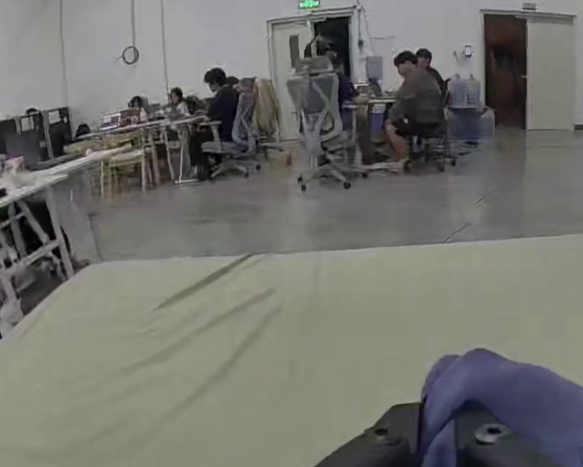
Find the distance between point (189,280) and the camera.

Looks like 1125 mm.

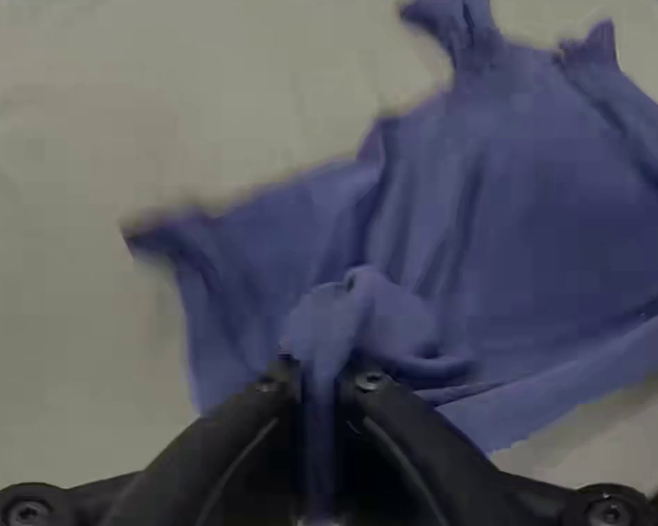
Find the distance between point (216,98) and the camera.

Looks like 361 mm.

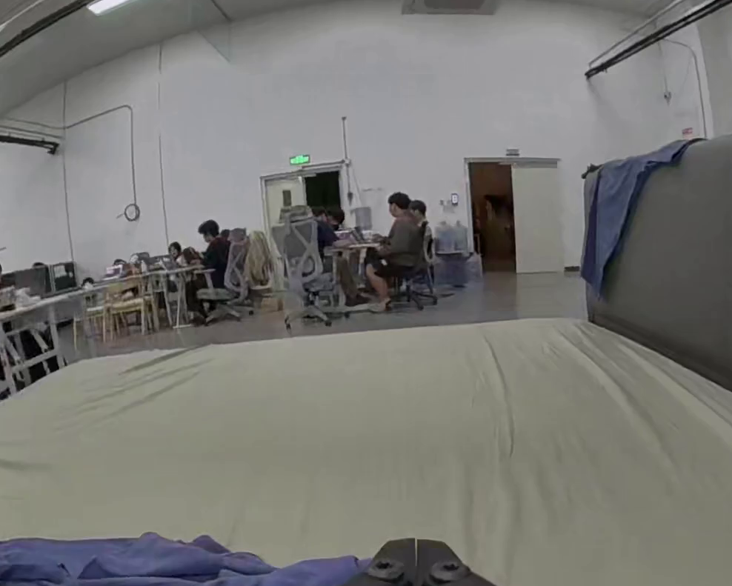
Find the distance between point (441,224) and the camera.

Looks like 6949 mm.

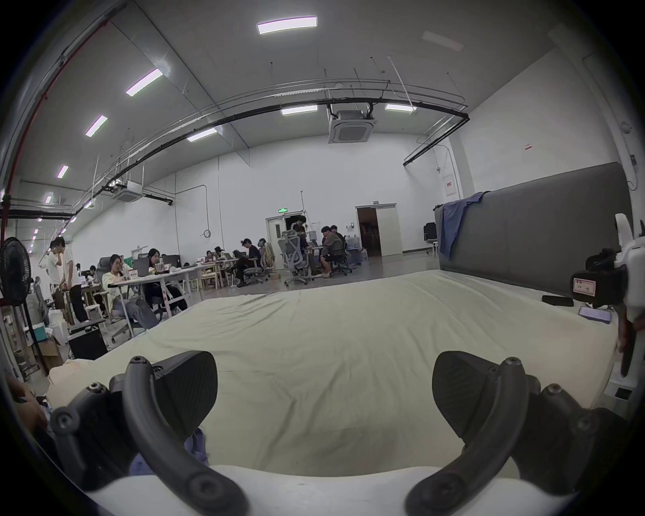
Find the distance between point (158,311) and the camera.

Looks like 2135 mm.

